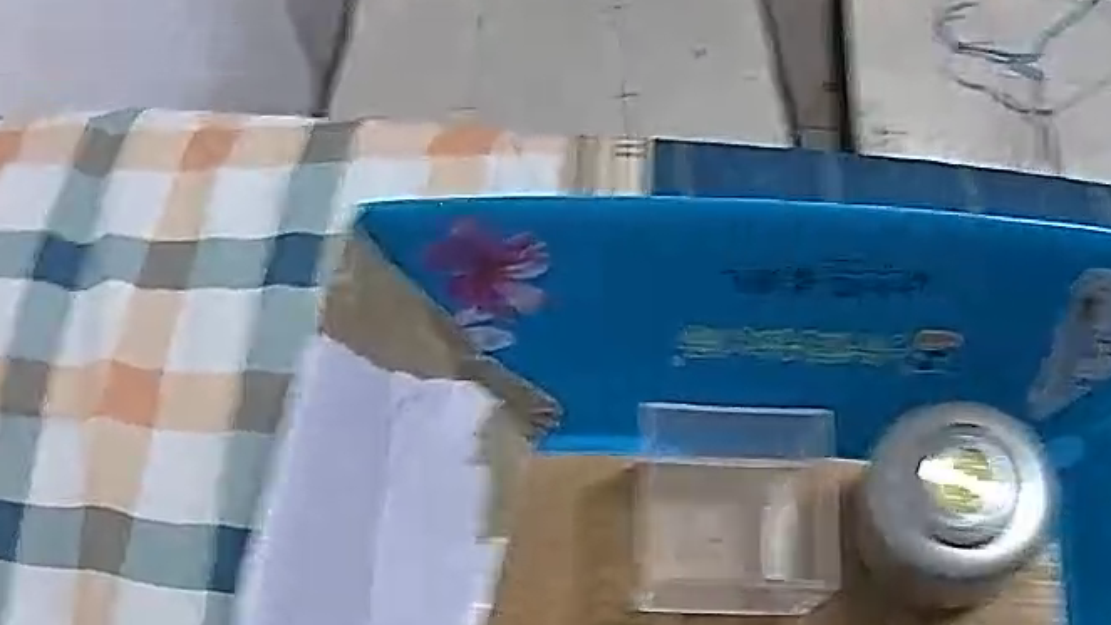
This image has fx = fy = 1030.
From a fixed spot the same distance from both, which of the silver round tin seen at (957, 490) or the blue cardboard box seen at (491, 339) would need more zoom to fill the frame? The silver round tin.
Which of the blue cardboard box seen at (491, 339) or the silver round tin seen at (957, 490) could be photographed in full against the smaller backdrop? The silver round tin.
